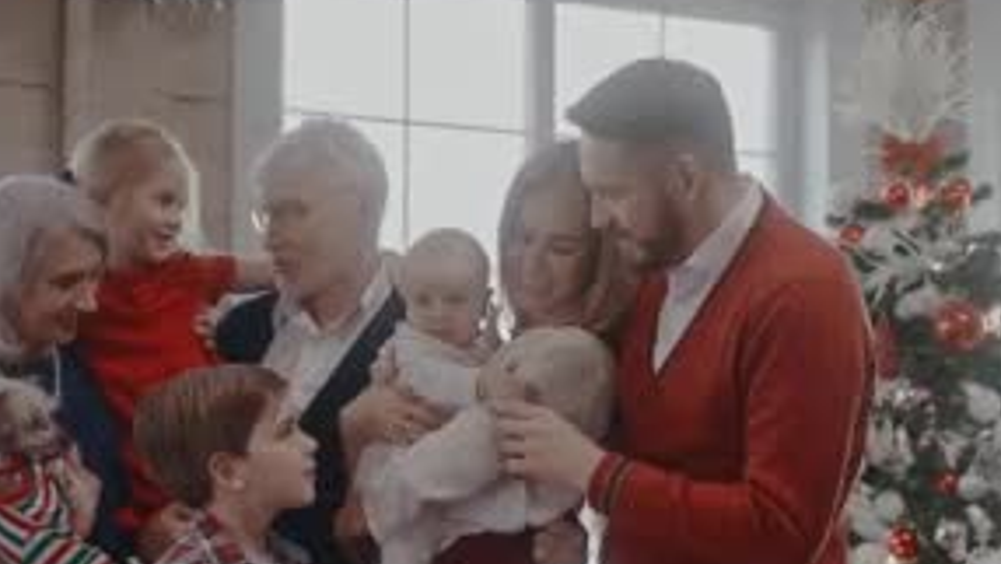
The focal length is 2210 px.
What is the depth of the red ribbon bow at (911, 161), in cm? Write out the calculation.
Endpoints: (878, 157), (944, 157)
Actual size ≈ 13.5 cm
Size in the image = 944 - 878 = 66 px
Depth = focal length × actual size / size in the image = 2210 × 13.5 / 66 = 452.0 cm
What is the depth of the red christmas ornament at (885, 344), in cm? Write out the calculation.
Endpoints: (882, 317), (886, 380)
Actual size ≈ 12.7 cm
Size in the image = √((886 - 882)² + (380 - 317)²) = 63 px
Depth = focal length × actual size / size in the image = 2210 × 12.7 / 63 = 445.5 cm
